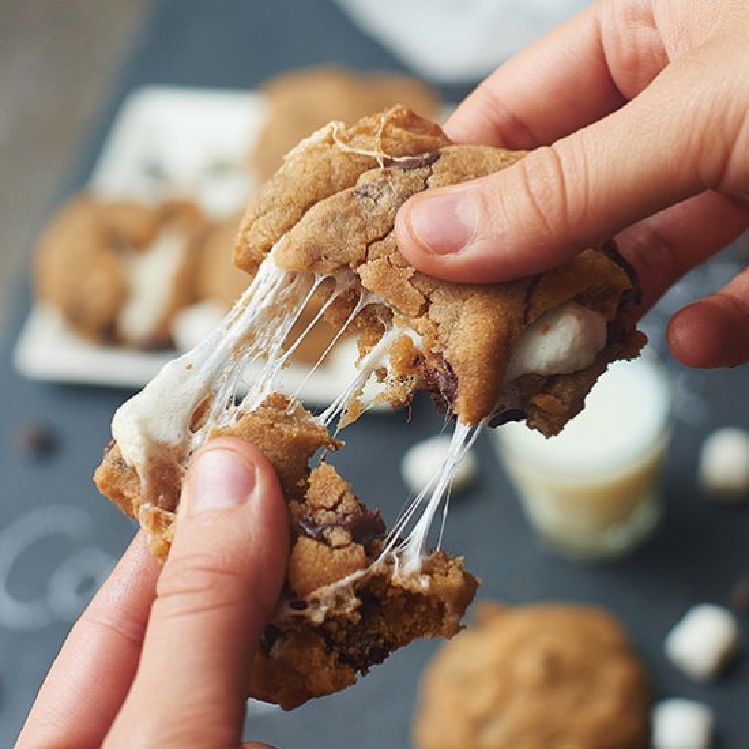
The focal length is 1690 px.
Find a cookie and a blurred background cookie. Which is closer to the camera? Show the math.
Cookie: at (395, 347), depth ≈ 40.8 cm
Blurred background cookie: at (327, 105), depth ≈ 65.7 cm
Compare the depths: 40.8 < 65.7
Closer to the camera: cookie
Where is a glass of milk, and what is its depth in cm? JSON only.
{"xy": [597, 465], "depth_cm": 55.6}
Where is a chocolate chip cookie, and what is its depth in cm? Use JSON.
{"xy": [120, 267], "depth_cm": 64.8}
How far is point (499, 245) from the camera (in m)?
0.397
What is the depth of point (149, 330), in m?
0.638
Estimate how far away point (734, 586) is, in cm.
56.6
